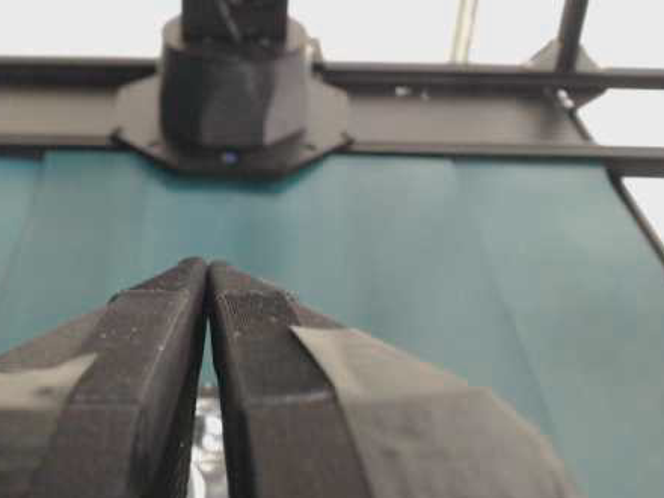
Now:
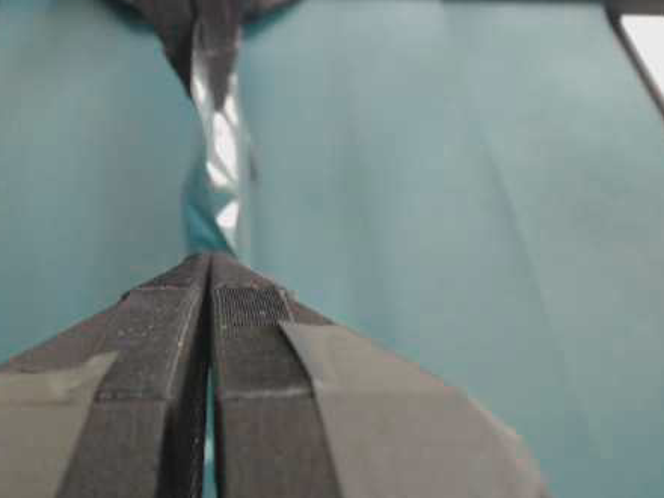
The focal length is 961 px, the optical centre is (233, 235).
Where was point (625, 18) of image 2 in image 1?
[626, 179]
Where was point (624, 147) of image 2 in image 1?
[626, 290]
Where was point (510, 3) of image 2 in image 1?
[517, 164]
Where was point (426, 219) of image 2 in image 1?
[439, 353]
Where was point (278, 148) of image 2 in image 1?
[300, 289]
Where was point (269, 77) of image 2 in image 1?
[292, 227]
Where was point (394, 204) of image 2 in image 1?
[409, 339]
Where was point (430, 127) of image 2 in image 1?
[443, 271]
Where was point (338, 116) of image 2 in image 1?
[357, 262]
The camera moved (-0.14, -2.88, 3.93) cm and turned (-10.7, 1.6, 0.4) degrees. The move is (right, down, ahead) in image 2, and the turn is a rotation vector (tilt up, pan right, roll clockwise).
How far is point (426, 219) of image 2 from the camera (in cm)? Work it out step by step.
Same point in image 1: (439, 353)
Lens distortion: small
Corrected for the turn = (439, 353) rotated by (10.7, -1.6, -0.4) degrees = (410, 171)
Shift in y = 171 - 219 = -48 px
Pixels from centre = 171 - 235 = -64 px
Depth = (focal length * move down - pixels from centre * move ahead) / shift = (961 * (-2.88) - (-64) * 3.93) / (-48) = (-2767.68 - (-251.52)) / (-48) = -2516.16 / (-48) = 52.4 cm
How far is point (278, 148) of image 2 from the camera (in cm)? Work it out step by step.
Same point in image 1: (300, 289)
Lens distortion: small
Corrected for the turn = (300, 289) rotated by (10.7, -1.6, -0.4) degrees = (273, 108)
Shift in y = 108 - 148 = -40 px
Pixels from centre = 108 - 235 = -127 px
Depth = (focal length * move down - pixels from centre * move ahead) / shift = (961 * (-2.88) - (-127) * 3.93) / (-40) = (-2767.68 - (-499.11)) / (-40) = -2268.57 / (-40) = 56.7 cm
